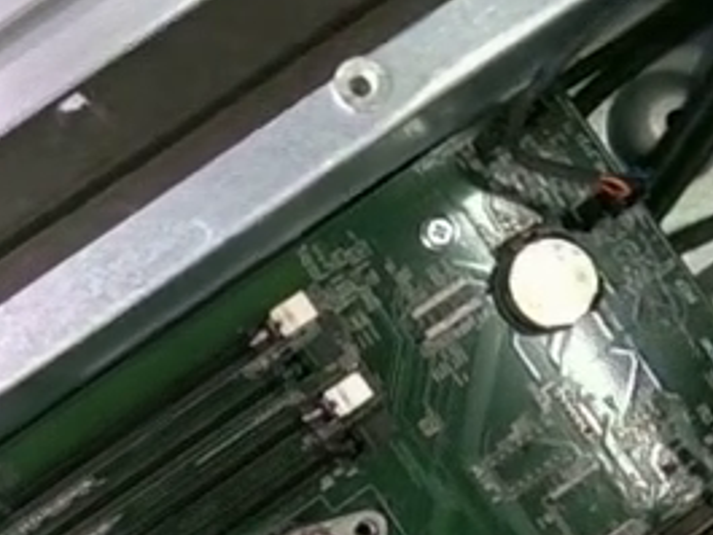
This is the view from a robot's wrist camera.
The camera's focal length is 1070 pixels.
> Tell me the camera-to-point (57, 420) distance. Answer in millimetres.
approximately 230 millimeters
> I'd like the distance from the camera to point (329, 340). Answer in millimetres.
approximately 226 millimeters
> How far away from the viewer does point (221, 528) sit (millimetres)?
approximately 232 millimeters
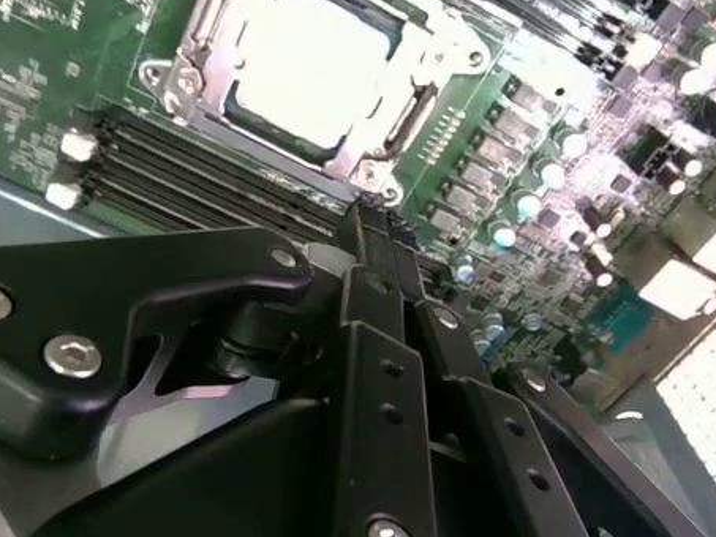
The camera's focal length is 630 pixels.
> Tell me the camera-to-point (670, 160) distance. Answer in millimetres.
approximately 226 millimeters
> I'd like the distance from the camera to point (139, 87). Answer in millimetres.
approximately 214 millimeters
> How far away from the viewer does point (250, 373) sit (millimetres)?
approximately 108 millimeters
